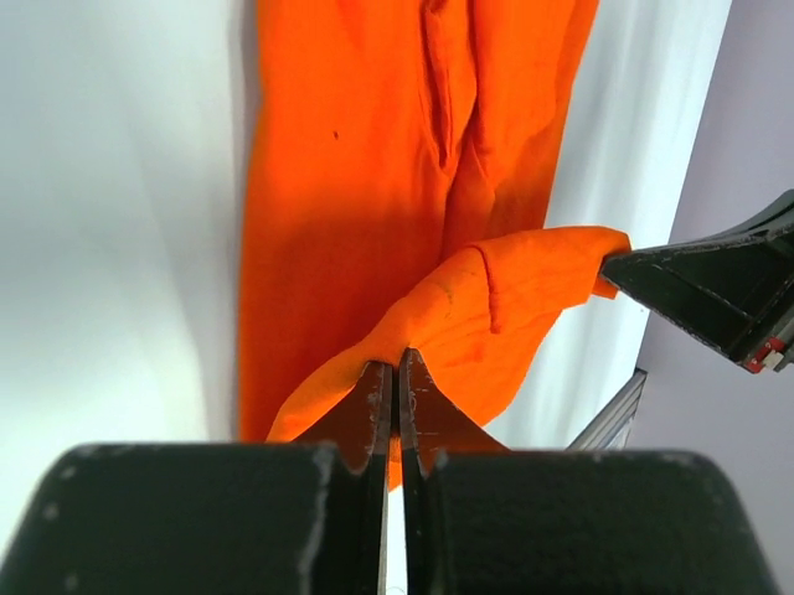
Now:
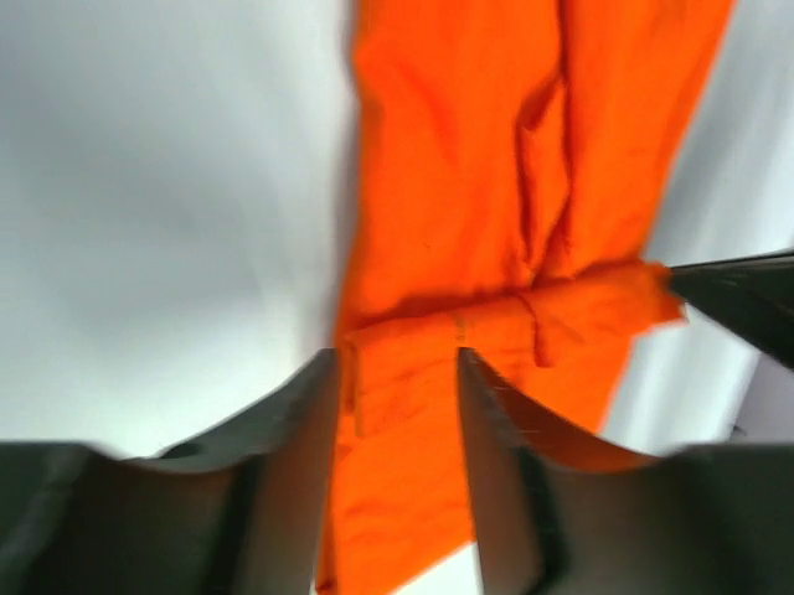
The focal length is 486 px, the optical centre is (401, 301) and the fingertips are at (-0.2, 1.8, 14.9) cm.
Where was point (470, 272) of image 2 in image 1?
[385, 170]
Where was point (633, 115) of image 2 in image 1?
[534, 19]
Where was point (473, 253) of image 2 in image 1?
[386, 149]
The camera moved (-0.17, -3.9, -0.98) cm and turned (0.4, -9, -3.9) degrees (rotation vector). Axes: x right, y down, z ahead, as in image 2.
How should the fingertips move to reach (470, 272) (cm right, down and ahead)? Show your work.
Same point in image 1: (385, 170)
Lens distortion: small
Corrected for the turn = (385, 170) rotated by (-0.4, 9, 3.9) degrees = (470, 174)
Parallax in y = 174 − 272 = -98 px
Pixels from centre = 174 − 301 = -127 px
Depth = (focal length × move down − pixels from centre × move ahead) / parallax = (486 × (-3.9) − (-127) × (-0.98)) / (-98) = (-1895.4 − 124.46) / (-98) = -2019.86 / (-98) = 20.6 cm
Right of the camera = (x − centre x) × depth / focal length = (470 − 401) × 20.6 / 486 = 2.9 cm
Down from the camera = (y − centre y) × depth / focal length = (272 − 301) × 20.6 / 486 = -1.2 cm
Offset = (right, down, depth) − fingertips = (2.9, -1.2, 20.6) − (-0.2, 1.8, 14.9) = (3.1, -3.0, 5.7) cm
Would the fingertips close on that exact spot? no
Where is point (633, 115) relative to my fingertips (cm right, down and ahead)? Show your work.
Same point in image 1: (534, 19)
Lens distortion: small
Corrected for the turn = (534, 19) rotated by (-0.4, 9, 3.9) degrees = (640, 19)
Parallax in y = 19 − 115 = -96 px
Pixels from centre = 19 − 301 = -282 px
Depth = (focal length × move down − pixels from centre × move ahead) / parallax = (486 × (-3.9) − (-282) × (-0.98)) / (-96) = (-1895.4 − 276.36) / (-96) = -2171.76 / (-96) = 22.6 cm
Right of the camera ≈ 11.0 cm
Down from the camera ≈ -8.8 cm
Offset = (right, down, depth) − fingertips = (11.0, -8.8, 22.6) − (-0.2, 1.8, 14.9) = (11.2, -10.6, 7.7) cm
Would the fingertips close on that exact spot? no
